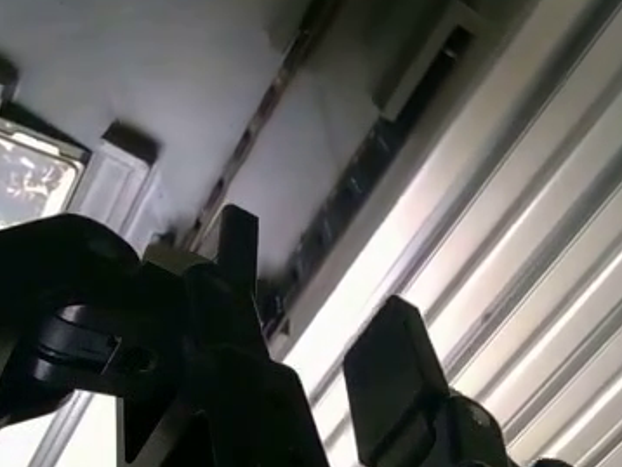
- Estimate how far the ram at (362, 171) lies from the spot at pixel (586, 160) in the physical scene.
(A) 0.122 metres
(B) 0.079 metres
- (B)
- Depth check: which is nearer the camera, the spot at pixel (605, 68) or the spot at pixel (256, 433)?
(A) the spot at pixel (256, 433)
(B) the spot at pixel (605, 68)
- (A)
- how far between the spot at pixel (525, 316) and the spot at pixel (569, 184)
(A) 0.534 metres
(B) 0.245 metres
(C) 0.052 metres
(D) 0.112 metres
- (C)
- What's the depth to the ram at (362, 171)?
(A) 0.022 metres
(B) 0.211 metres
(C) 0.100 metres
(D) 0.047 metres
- (B)
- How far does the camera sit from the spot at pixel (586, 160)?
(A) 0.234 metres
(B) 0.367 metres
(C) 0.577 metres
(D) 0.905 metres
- (A)
